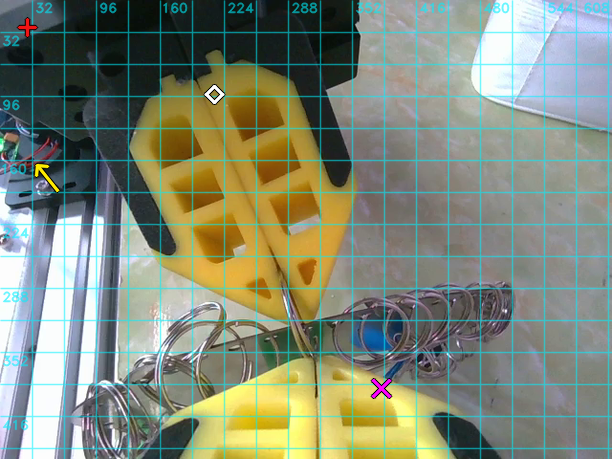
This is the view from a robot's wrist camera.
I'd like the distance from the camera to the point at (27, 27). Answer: 0.080m
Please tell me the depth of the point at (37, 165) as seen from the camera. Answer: 0.318m
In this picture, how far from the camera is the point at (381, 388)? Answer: 0.073m
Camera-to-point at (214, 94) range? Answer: 0.082m
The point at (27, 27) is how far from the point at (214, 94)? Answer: 0.043m
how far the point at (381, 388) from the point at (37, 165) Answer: 0.359m
